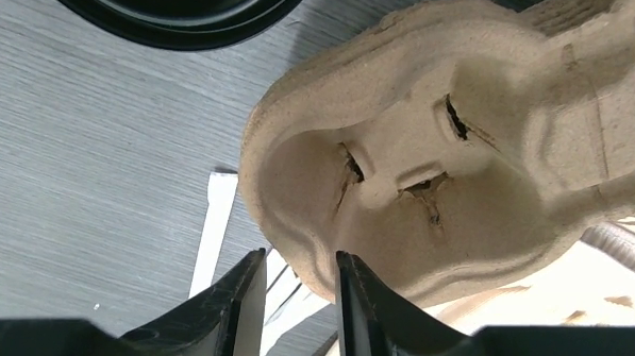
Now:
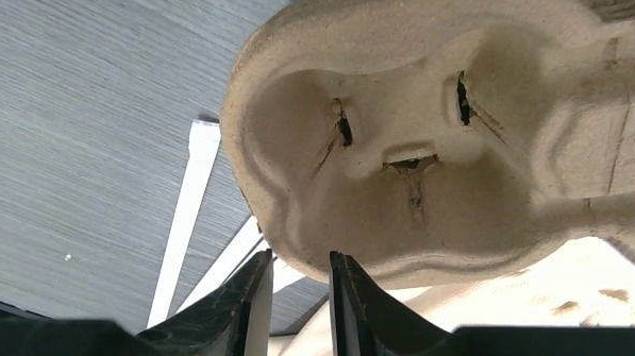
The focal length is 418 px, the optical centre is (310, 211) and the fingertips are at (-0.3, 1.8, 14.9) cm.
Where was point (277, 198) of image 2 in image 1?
[303, 244]
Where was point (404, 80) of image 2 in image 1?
[397, 114]
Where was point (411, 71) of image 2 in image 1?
[400, 106]
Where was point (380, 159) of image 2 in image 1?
[394, 187]
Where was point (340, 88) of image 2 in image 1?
[342, 134]
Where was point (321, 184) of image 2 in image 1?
[343, 222]
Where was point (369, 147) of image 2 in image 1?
[381, 178]
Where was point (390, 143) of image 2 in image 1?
[400, 171]
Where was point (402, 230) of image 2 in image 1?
[427, 248]
